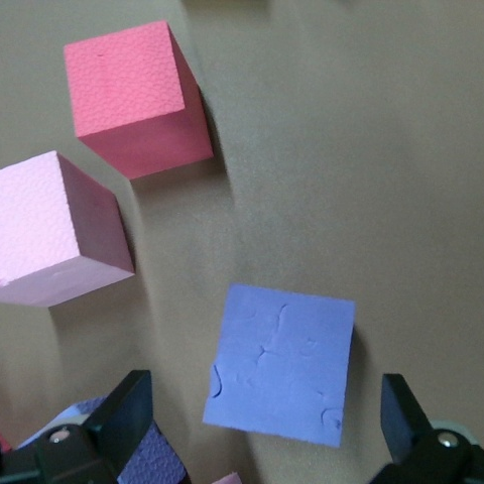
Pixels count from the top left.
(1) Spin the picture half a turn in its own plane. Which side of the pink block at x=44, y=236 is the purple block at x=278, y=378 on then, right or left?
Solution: Left.
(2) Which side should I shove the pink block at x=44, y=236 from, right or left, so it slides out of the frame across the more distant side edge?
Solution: Left.
